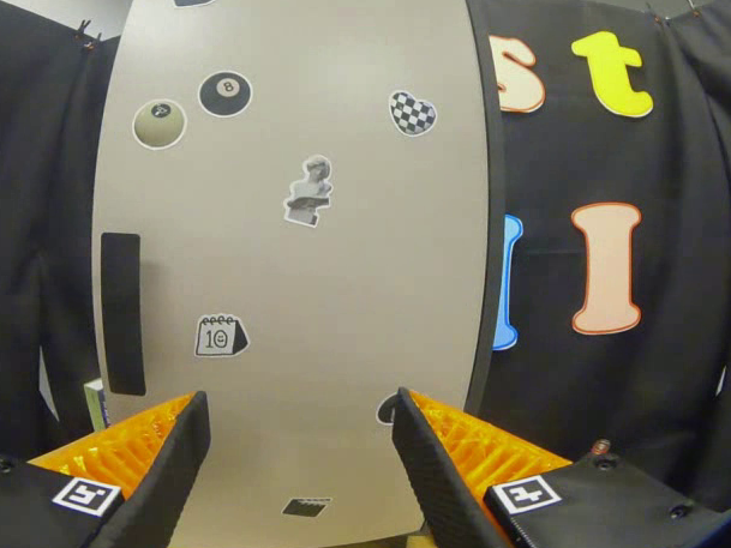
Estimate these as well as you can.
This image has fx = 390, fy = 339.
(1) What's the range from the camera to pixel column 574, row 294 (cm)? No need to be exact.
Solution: 76 centimetres
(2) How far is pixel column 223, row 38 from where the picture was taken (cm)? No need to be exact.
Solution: 26 centimetres
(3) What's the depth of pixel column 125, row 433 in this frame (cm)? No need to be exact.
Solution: 10 centimetres
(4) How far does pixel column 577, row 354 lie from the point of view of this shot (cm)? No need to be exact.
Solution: 76 centimetres
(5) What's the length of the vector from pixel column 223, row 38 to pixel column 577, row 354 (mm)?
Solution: 885 millimetres
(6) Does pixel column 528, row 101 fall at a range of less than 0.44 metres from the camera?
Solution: no
